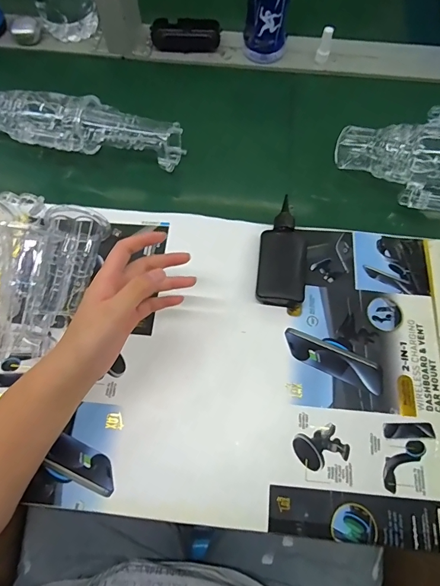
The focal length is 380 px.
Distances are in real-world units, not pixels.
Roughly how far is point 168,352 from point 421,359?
0.921 ft

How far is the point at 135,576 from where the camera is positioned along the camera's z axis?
40.4 cm

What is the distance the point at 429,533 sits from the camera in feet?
1.160

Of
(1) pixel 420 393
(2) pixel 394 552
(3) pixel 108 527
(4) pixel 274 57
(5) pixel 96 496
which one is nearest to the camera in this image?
(5) pixel 96 496

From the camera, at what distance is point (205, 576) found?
1.391 ft

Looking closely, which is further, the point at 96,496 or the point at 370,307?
the point at 370,307

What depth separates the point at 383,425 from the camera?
38.7 centimetres

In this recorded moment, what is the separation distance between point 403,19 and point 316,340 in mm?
827

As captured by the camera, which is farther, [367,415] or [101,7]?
[101,7]

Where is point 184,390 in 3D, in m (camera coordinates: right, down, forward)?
(-0.039, 0.106, 0.407)

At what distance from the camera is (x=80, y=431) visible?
0.380m

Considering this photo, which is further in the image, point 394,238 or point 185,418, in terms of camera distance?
point 394,238

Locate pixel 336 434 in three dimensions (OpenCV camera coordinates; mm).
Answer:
(120, 146, 385)

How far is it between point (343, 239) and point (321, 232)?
1.16 inches

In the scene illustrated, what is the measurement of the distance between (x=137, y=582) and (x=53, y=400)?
0.792 feet

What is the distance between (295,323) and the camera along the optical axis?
430 mm

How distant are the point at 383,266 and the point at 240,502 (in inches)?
12.31

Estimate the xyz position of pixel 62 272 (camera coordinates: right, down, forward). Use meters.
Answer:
(-0.170, -0.022, 0.406)

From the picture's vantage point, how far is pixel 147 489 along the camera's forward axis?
370 mm

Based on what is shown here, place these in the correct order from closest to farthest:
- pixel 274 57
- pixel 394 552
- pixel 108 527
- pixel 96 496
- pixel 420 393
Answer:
pixel 96 496
pixel 420 393
pixel 108 527
pixel 394 552
pixel 274 57

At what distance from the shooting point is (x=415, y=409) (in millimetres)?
396

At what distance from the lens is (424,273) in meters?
0.462

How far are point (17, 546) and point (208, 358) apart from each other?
1.135 feet
